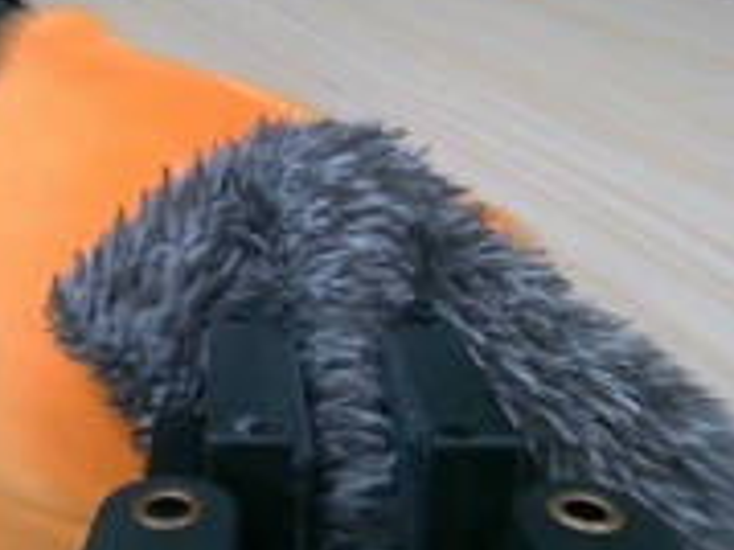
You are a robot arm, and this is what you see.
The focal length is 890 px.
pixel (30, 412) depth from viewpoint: 11.5 cm
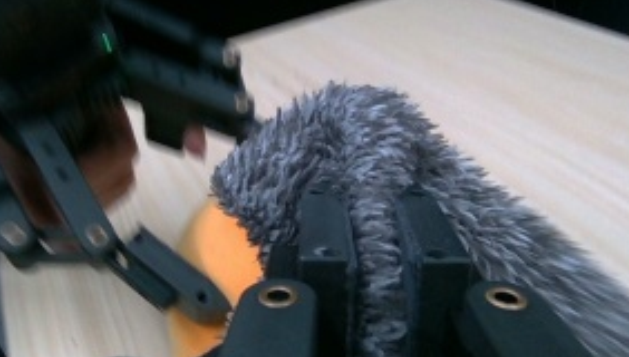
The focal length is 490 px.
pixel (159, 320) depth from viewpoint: 26.7 cm
